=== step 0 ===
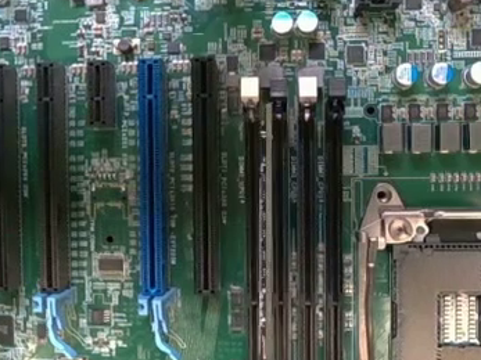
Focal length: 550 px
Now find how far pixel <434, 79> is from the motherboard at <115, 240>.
About 0.136 meters.
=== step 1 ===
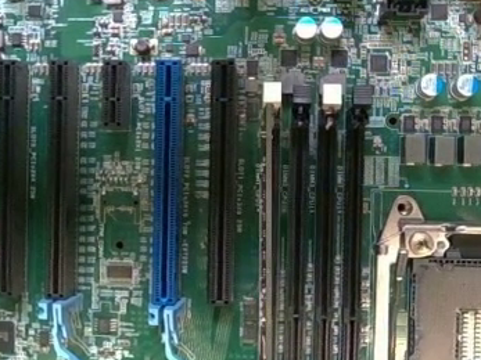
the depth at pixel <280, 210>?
About 0.205 meters.
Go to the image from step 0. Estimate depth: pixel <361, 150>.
About 0.210 meters.
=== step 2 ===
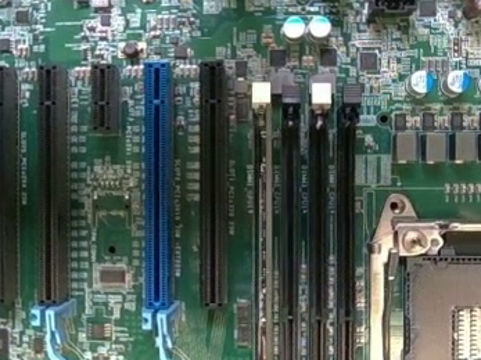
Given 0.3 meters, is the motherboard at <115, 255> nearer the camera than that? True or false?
True.
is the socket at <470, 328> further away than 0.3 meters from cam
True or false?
False.
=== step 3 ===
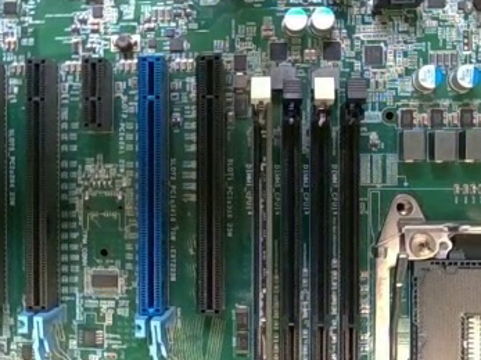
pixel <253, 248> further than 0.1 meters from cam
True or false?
True.
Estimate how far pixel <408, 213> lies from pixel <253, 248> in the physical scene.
About 0.056 meters.
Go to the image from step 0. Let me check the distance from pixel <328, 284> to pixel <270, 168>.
About 0.050 meters.
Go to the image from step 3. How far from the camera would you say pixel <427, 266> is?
About 0.191 meters.
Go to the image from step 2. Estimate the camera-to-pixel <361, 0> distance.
About 0.204 meters.
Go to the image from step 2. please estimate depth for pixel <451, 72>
About 0.197 meters.
